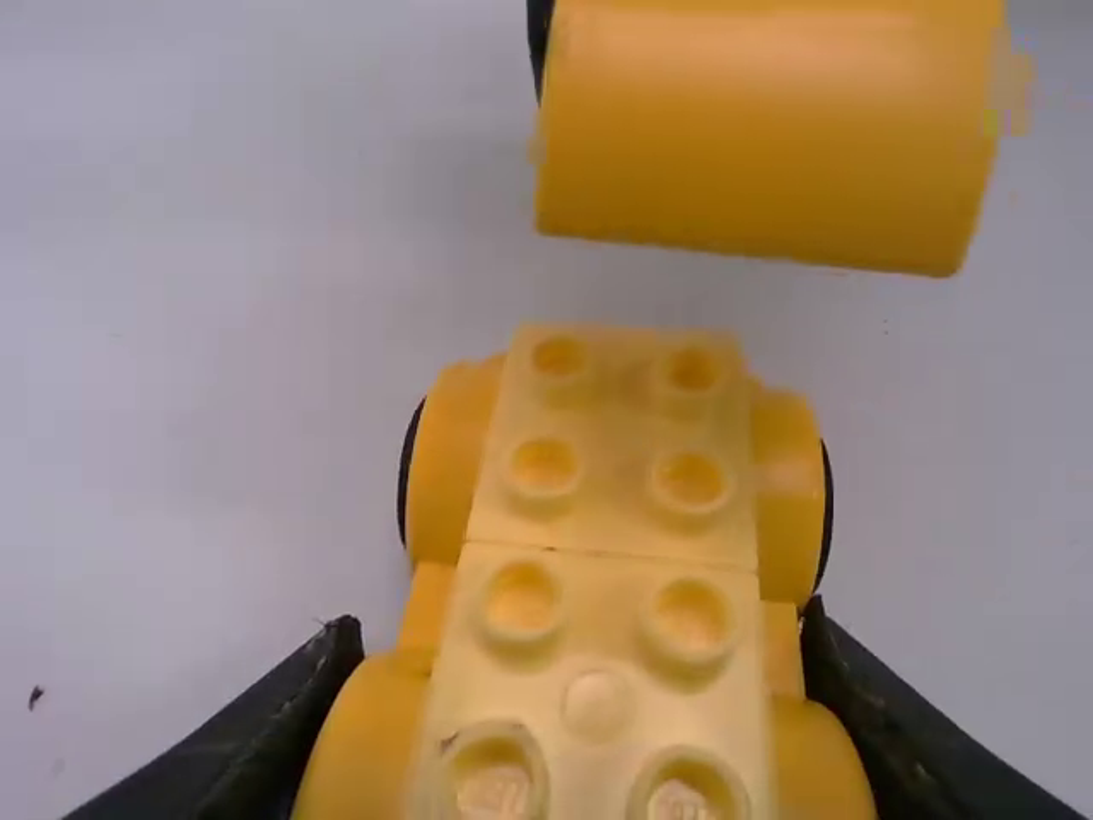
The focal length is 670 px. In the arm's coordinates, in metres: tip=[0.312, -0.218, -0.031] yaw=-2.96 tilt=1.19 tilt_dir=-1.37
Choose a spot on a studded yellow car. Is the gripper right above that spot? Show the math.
Studded yellow car: pixel (598, 590)
Spot straight below the gripper: (564, 658)
Gap right in the image ≈ 0.005 m
Gap up in the image ≈ -0.006 m (measured in the arm's xy plane; from this camera angle, the point appears above the landing spot)
Image right, in the arm's axes = (cos(yaw), sin(yaw)) = (cos(-2.96), sin(-2.96)) = (-0.984, -0.181)
Image up, in the arm's axes = (-sin(yaw), cos(yaw)) = (0.181, -0.984)
Move = gap right × image right + gap up × image up = 0.005 × (-0.984, -0.181) + (-0.006) × (0.181, -0.984) = (-0.006, 0.005) m
Goal = tip + move = (0.312, -0.218) + (-0.006, 0.005) = (0.306, -0.213) m
Length of the move = √((-0.006)² + 0.005²) = 0.008 m
Lined up (within 0.02 m)? 0.008 < 0.02, so yes
